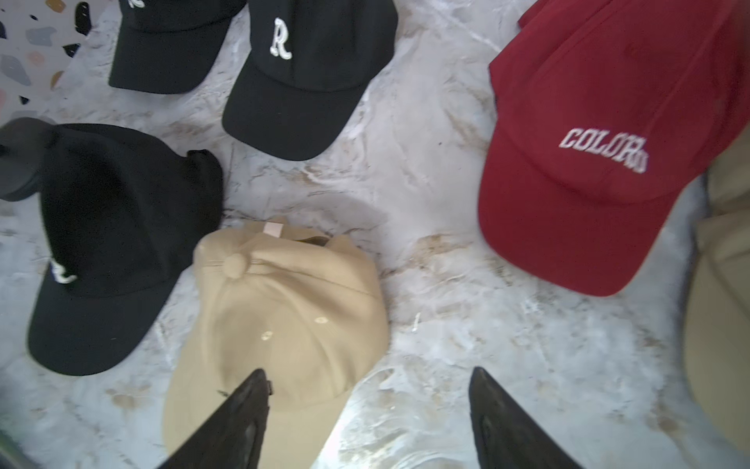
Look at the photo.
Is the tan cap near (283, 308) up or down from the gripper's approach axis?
down

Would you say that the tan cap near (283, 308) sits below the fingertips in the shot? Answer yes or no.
no

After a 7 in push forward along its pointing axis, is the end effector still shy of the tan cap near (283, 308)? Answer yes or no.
no

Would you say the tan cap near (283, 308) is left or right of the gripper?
left

